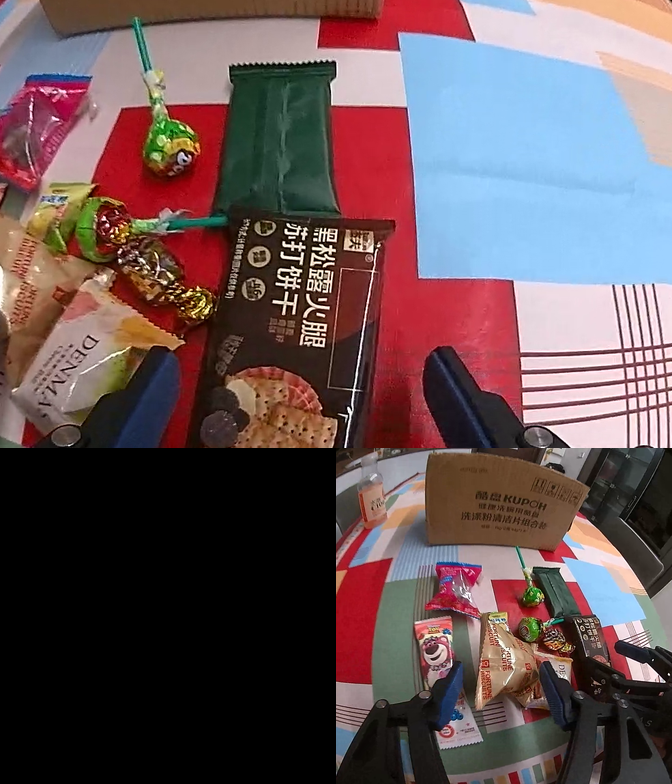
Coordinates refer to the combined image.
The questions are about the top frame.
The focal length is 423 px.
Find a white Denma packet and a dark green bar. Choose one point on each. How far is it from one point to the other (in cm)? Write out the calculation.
White Denma packet: at (84, 361), depth ≈ 12.1 cm
Dark green bar: at (279, 136), depth ≈ 18.0 cm
Gap in the image plane ≈ 10.4 cm
Depth gap = 18.0 - 12.1 = 5.9 cm
Distance = sqrt(gap in the image plane^2 + depth gap^2) = sqrt(10.4^2 + 5.9^2) = 12.0 cm
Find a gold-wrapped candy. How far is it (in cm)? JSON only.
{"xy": [159, 279], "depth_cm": 14.4}
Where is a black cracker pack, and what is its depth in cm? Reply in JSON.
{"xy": [296, 368], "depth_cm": 12.6}
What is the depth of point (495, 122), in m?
0.193
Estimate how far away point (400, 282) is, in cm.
15.6
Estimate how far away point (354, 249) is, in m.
0.142
